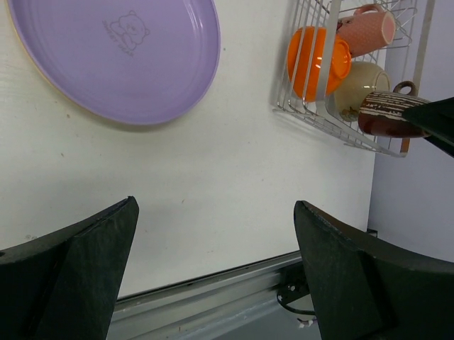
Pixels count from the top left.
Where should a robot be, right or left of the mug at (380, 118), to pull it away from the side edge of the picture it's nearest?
left
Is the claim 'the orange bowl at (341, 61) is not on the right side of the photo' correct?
no
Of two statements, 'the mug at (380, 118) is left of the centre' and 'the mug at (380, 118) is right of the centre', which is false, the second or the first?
the first
